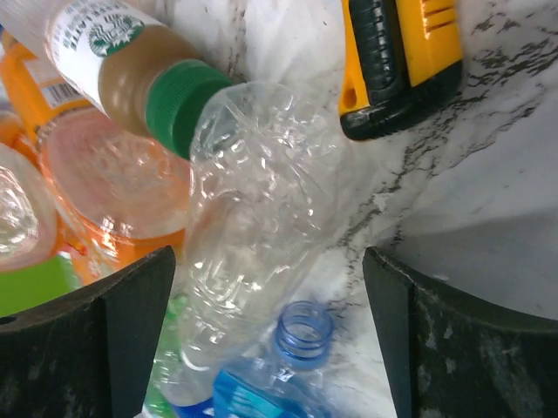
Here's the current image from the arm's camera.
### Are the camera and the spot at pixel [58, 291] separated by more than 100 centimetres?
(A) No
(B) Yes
(A) No

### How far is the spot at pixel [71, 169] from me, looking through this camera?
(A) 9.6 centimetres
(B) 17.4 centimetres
(B) 17.4 centimetres

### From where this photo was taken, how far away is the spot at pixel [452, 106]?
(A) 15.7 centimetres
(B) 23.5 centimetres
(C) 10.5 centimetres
(C) 10.5 centimetres

